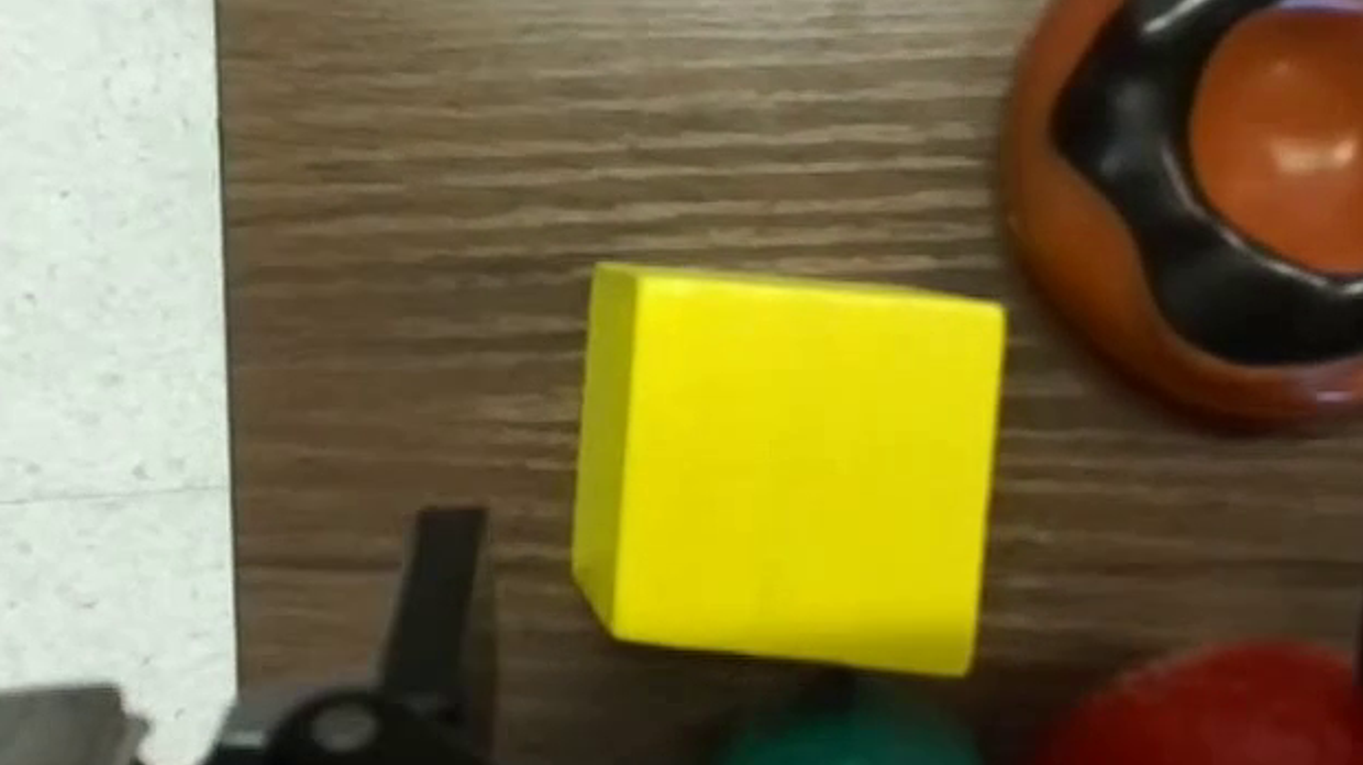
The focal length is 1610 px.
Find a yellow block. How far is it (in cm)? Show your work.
Pixel: (790, 401)
Opposite edges: (767, 655), (801, 281)
Apparent size = sqrt((801 - 767)^2 + (655 - 281)^2) = 376 px
Real size ≈ 4.0 cm
Depth = focal length * real size / apparent size = 1610 * 4.0 / 376 = 17.1 cm
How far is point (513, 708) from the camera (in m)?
0.205
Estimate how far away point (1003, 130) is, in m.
0.182
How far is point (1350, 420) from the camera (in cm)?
18.8
